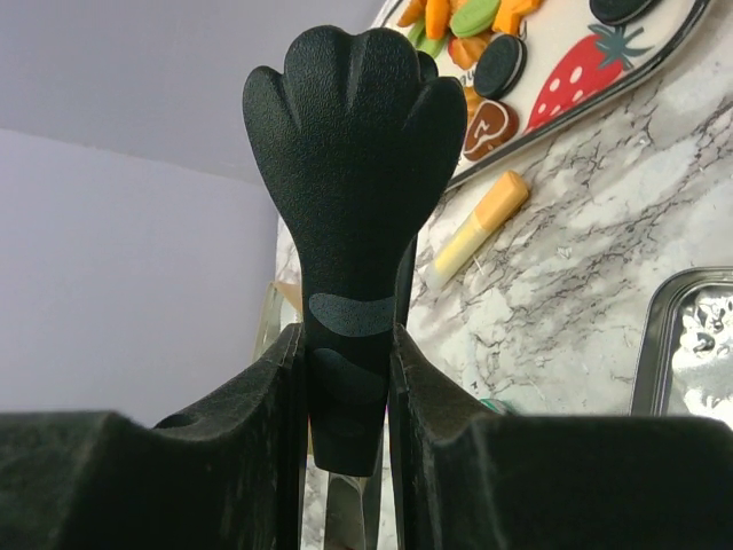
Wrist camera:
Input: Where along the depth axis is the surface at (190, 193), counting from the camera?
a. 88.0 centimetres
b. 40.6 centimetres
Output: a
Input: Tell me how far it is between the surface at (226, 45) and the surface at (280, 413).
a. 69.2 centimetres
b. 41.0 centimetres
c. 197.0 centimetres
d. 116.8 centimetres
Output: a
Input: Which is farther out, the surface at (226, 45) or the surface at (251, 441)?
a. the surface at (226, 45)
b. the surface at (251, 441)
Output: a
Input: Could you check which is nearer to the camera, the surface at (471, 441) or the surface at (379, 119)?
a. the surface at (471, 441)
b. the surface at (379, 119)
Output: a
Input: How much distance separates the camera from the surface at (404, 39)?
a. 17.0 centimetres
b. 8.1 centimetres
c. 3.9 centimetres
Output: b
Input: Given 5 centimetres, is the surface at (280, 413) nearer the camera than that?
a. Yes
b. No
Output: b
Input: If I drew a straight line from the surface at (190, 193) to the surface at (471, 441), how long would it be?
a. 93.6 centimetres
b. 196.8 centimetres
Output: a
